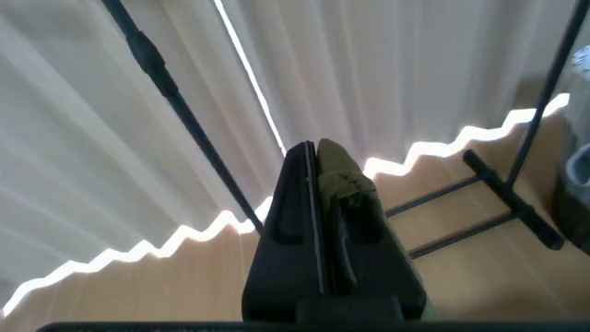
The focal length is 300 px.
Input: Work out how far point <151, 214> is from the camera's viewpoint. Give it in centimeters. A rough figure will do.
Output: ~112cm
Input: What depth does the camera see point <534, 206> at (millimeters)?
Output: ~919mm
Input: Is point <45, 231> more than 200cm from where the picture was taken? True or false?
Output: False
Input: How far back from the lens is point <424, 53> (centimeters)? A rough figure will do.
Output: ~86cm
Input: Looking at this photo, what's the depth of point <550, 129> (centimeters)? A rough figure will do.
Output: ~106cm
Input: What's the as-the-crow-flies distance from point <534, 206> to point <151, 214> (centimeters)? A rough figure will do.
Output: ~129cm
